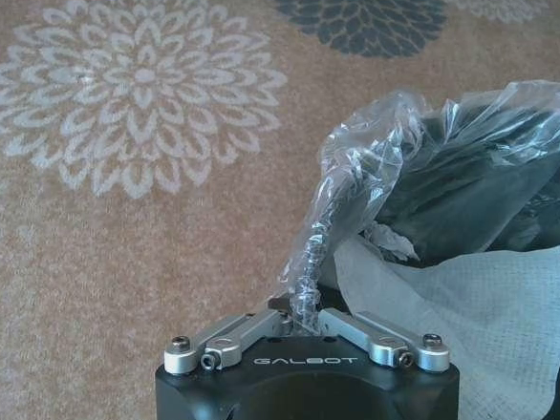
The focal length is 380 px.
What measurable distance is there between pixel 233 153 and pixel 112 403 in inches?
13.90

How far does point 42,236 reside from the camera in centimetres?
46.0

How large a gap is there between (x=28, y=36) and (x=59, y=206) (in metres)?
0.321

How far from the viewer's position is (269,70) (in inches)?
25.49

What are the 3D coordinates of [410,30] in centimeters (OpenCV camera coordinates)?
(25.9, -35.7, 75.5)

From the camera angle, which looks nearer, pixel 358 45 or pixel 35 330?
pixel 35 330

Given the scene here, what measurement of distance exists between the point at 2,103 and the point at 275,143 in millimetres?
400

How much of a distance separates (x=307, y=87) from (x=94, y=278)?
0.442m

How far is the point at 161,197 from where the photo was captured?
0.510m

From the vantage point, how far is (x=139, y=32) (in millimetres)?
640

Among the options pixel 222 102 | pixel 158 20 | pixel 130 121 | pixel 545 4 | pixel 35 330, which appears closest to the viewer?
pixel 35 330

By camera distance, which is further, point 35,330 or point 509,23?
point 509,23

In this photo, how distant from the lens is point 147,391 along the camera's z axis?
0.403 m

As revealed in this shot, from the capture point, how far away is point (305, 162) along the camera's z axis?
573 mm

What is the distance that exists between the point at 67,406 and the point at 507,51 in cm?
94.6

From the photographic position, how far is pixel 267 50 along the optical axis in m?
0.668

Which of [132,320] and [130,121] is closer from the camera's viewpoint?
[132,320]

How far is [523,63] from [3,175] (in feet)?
3.038

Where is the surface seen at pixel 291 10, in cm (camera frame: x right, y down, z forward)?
(2.3, -38.1, 72.6)

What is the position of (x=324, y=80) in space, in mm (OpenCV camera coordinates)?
(77, -223, 656)

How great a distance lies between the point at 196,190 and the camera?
1.715 feet

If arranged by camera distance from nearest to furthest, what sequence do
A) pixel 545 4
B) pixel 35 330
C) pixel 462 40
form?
pixel 35 330 → pixel 462 40 → pixel 545 4

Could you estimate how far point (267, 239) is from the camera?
0.507 m
